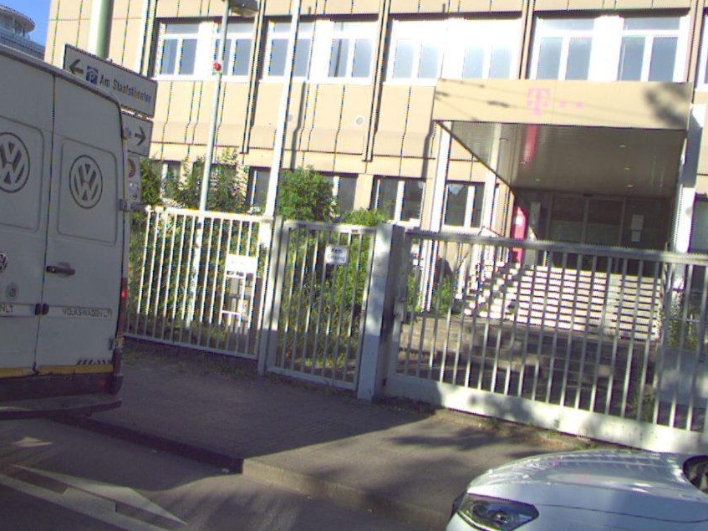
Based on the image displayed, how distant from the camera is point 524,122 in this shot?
1672 centimetres

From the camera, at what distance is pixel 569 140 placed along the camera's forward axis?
18.0 m

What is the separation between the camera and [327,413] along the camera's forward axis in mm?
8827

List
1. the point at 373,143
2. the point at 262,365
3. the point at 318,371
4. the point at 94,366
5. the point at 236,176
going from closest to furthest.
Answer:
the point at 94,366 < the point at 262,365 < the point at 318,371 < the point at 236,176 < the point at 373,143

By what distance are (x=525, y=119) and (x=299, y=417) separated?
1013cm

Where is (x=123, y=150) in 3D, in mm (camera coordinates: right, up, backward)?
(-1645, 786, -5721)

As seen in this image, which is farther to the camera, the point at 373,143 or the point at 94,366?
the point at 373,143

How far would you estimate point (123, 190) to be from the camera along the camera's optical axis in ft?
18.8

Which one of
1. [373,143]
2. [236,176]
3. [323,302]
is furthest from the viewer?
[373,143]

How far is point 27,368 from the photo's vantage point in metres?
4.91

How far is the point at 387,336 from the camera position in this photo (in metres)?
9.78

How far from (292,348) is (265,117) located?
18.7 meters

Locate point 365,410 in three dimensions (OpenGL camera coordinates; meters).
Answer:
(0.11, -1.54, -9.22)

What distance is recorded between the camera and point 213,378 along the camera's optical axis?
10021 mm

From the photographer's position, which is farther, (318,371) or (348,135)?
(348,135)

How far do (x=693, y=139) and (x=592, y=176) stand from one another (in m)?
4.90

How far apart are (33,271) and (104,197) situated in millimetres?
856

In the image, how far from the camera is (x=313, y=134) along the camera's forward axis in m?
28.9

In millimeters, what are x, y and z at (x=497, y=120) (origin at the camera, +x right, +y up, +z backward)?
(2790, 2762, -16887)

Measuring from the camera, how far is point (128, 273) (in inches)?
228

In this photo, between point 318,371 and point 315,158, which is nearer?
point 318,371

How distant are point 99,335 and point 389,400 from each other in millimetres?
4690

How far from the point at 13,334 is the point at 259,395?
4658 mm
